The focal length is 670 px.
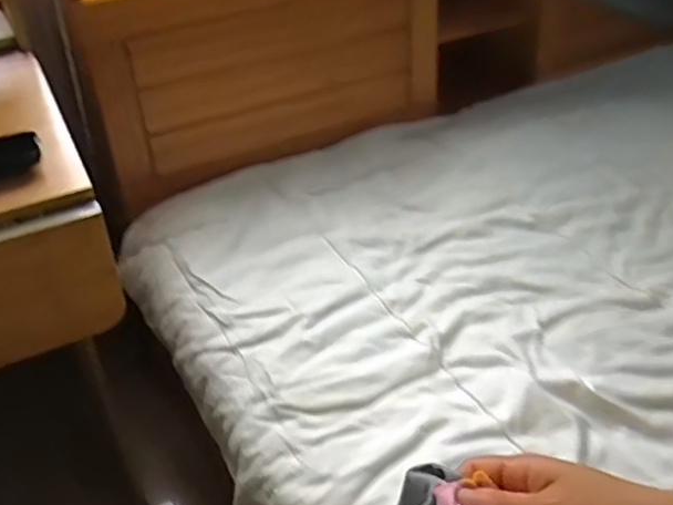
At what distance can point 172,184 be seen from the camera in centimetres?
113.3

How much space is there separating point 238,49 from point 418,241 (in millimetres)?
435

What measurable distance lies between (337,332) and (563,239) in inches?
16.39

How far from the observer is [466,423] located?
0.81 metres

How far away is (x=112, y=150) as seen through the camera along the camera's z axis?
1.07m

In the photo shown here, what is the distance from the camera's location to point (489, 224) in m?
1.10

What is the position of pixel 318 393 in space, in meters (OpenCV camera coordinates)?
(-0.023, 0.172, 0.822)

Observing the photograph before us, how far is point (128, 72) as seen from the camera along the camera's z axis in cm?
102.3

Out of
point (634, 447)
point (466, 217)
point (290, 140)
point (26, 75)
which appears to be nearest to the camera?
point (634, 447)

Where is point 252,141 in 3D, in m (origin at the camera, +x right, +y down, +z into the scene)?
(-0.150, -0.199, 1.198)

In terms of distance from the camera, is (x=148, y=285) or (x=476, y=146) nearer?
(x=148, y=285)

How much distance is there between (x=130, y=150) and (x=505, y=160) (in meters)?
0.65

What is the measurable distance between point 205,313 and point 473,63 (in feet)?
2.88

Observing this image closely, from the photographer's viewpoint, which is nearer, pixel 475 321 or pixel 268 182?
pixel 475 321

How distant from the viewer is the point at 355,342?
0.90 metres

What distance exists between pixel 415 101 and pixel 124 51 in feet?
1.92

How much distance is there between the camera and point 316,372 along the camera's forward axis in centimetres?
85.4

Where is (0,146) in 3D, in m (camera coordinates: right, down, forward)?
(-0.365, -0.115, 0.706)

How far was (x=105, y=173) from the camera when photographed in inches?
42.26

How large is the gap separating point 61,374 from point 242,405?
52.4cm

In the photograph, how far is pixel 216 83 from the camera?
3.677ft

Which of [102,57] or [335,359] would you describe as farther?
[102,57]

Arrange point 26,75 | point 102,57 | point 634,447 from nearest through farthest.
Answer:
point 634,447 → point 26,75 → point 102,57
